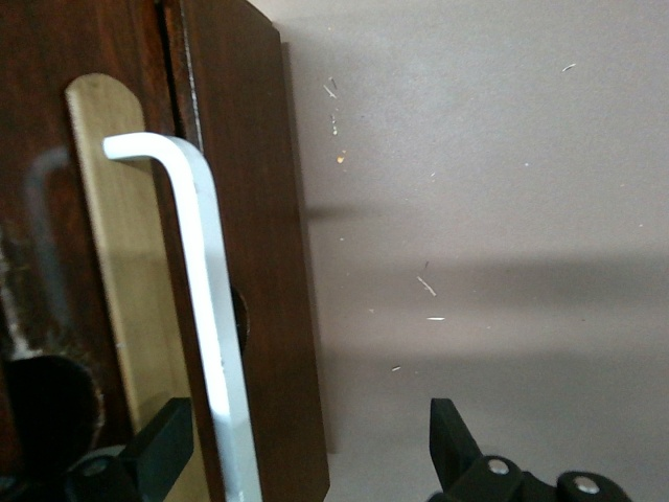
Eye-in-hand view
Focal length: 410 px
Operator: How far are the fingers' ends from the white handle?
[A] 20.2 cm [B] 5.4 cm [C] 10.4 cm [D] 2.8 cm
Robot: C
